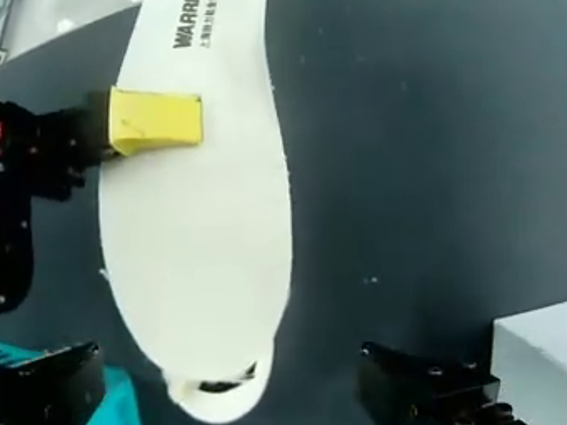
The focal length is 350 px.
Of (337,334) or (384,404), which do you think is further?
(337,334)

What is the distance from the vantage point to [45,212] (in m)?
0.337

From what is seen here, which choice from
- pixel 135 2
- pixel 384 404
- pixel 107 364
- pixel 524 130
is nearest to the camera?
pixel 384 404

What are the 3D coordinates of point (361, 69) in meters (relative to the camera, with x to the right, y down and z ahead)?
(0.074, -0.130, 0.300)

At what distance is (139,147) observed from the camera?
0.134 meters

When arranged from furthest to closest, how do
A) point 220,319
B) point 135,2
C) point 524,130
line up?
point 135,2, point 524,130, point 220,319

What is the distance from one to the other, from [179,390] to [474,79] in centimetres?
37.9

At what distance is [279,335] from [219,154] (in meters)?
0.211

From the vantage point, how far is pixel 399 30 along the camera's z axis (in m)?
0.296

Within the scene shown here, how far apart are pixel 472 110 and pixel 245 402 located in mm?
326

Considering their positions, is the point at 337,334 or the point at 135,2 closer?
the point at 337,334

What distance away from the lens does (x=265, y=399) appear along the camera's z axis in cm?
30.3

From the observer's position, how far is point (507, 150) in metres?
0.282

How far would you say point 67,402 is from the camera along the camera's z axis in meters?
0.066

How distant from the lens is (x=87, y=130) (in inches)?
4.91

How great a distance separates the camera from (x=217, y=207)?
14.0 centimetres

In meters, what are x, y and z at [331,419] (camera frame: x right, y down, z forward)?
(0.052, 0.196, 0.296)

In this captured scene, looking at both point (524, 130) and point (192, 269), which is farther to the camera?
point (524, 130)

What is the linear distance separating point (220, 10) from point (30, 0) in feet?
6.194

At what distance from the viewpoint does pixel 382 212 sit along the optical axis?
295 mm

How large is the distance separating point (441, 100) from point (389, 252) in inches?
5.75

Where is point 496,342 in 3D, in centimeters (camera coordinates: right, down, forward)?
(20.8, 11.8, 27.6)

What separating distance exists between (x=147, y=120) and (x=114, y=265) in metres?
0.063
